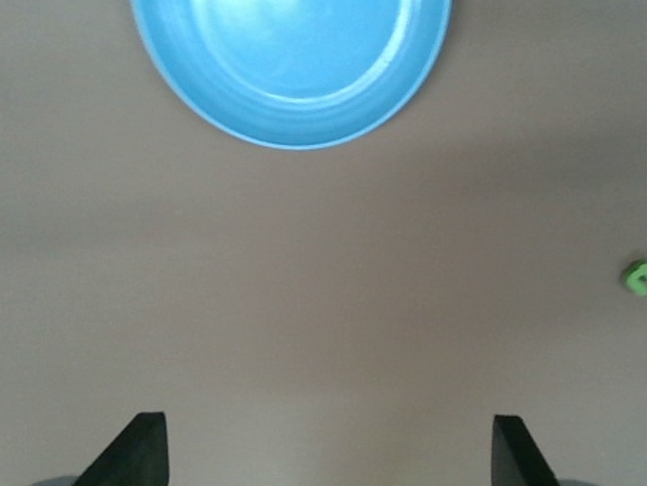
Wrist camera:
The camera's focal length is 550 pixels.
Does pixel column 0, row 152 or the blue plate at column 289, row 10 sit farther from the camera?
pixel column 0, row 152

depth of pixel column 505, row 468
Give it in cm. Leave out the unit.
13.4

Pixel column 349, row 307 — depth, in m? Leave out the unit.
0.465

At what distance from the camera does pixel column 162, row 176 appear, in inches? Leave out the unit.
16.9

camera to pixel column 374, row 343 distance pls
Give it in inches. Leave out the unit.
18.8

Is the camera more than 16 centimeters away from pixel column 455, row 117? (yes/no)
Yes

